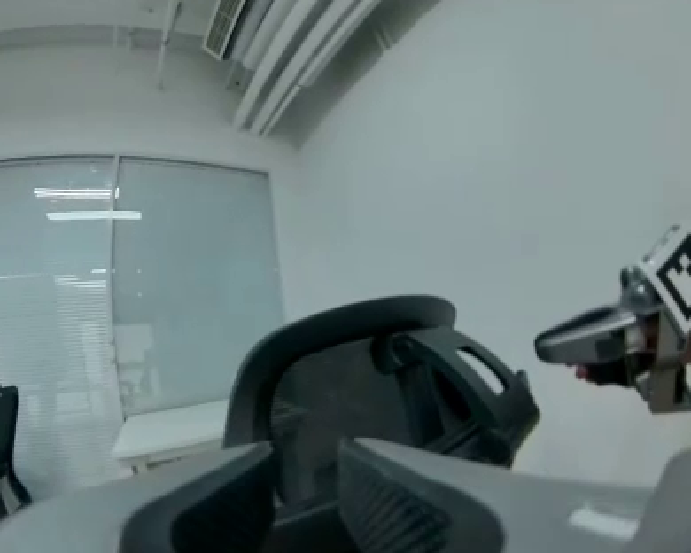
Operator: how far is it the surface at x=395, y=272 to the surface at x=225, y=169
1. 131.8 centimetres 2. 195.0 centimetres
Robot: 1. 131.8 centimetres
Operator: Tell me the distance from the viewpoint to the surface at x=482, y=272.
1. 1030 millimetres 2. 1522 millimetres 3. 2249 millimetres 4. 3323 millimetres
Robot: 1. 1030 millimetres
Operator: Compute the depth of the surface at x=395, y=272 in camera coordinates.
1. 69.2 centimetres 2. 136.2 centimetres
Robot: 2. 136.2 centimetres
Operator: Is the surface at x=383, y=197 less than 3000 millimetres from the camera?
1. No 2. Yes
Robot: 2. Yes
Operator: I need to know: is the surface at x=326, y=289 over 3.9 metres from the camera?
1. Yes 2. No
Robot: 2. No
